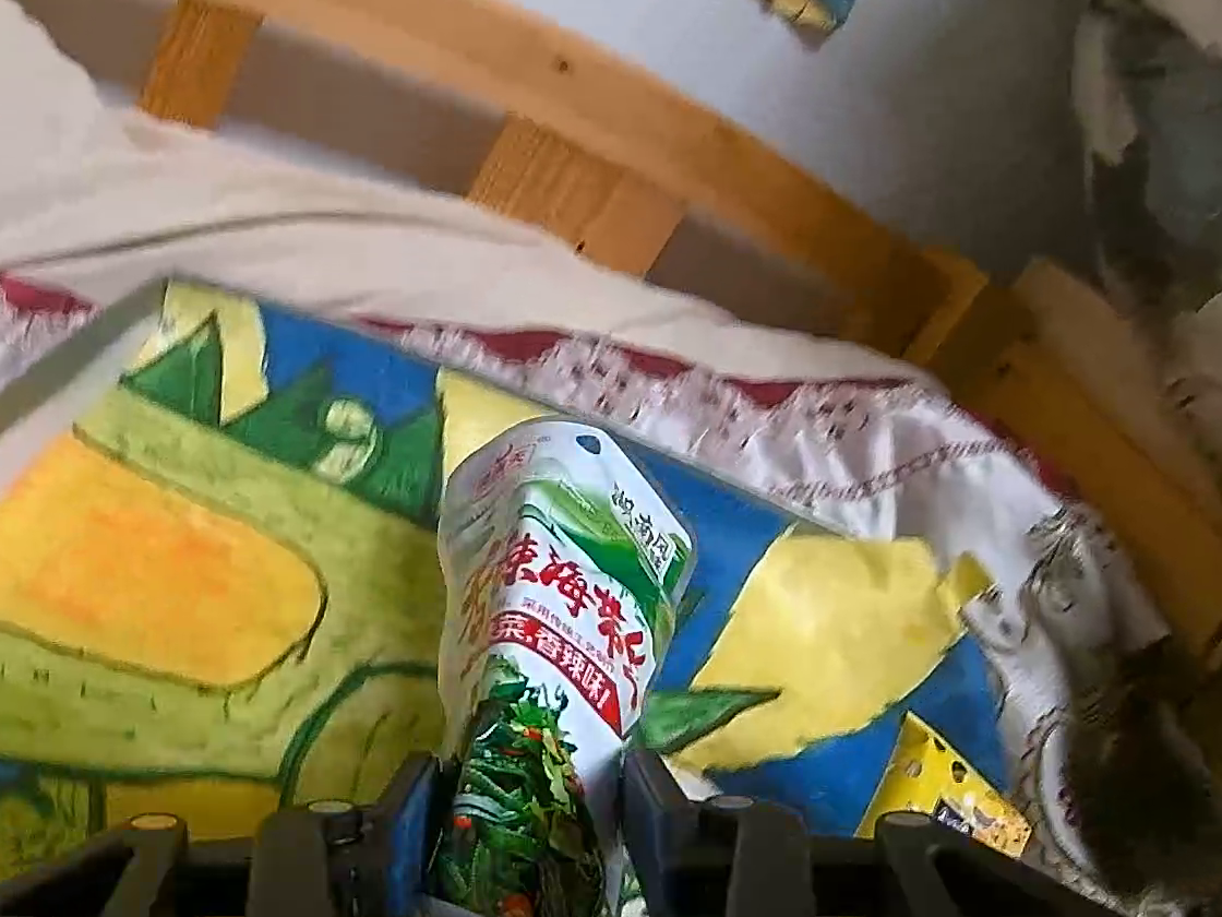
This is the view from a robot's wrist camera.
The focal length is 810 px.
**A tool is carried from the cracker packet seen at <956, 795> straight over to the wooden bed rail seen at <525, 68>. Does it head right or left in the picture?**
left

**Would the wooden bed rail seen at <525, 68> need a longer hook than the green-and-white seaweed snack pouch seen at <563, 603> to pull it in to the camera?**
yes

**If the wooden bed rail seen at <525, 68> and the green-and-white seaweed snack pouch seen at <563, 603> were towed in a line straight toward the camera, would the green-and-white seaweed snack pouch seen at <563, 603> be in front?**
yes

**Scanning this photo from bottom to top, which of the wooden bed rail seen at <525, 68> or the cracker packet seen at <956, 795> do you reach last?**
the wooden bed rail

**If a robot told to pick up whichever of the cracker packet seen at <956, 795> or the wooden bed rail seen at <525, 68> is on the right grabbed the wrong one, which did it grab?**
the wooden bed rail

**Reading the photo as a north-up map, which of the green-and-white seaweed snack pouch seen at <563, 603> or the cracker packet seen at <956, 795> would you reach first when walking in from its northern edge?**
the green-and-white seaweed snack pouch

